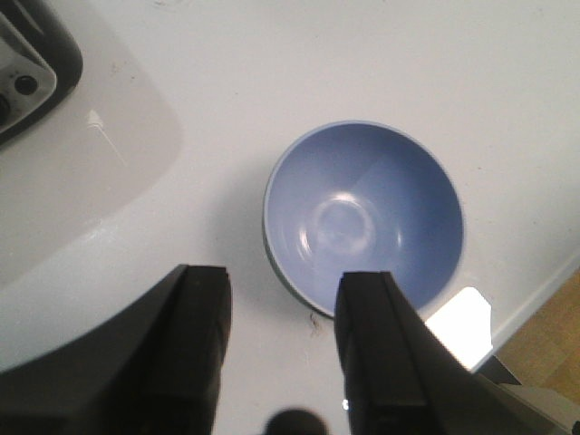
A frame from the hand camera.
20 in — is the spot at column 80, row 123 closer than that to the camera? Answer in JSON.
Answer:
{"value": true}
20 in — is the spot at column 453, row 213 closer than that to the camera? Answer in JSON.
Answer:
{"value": true}
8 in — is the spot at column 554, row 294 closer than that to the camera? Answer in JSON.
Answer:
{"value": false}
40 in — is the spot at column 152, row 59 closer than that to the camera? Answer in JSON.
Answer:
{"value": true}
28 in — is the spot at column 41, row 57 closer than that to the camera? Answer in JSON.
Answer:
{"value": true}
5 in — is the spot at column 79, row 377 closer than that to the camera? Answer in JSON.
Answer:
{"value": true}
